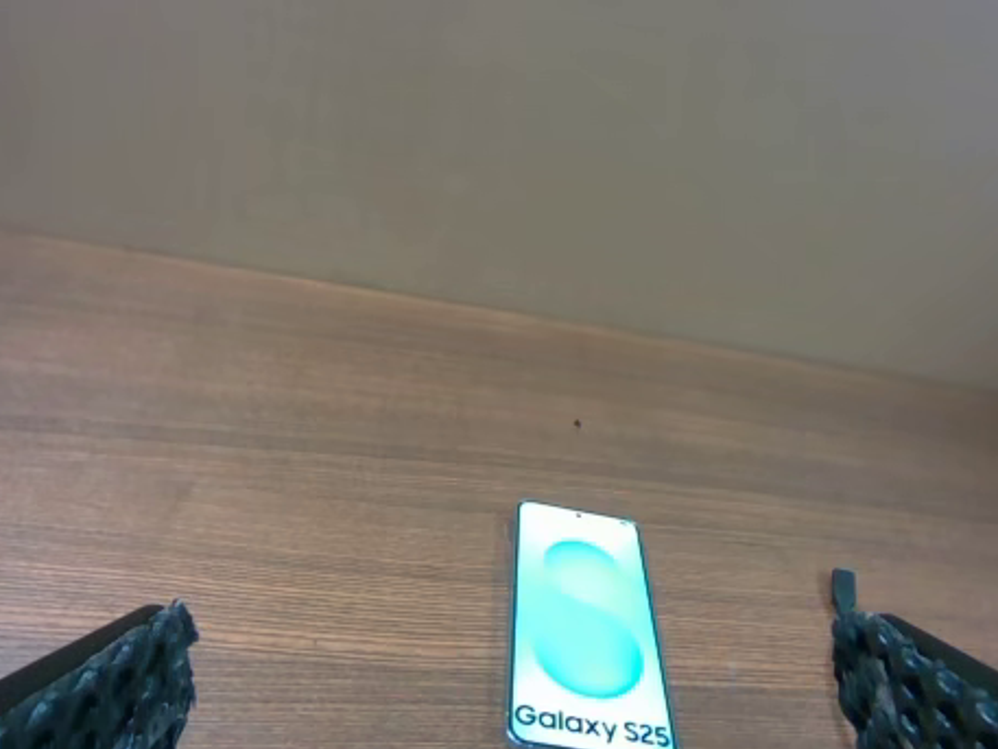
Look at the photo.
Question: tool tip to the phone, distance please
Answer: Roughly 22.5 centimeters

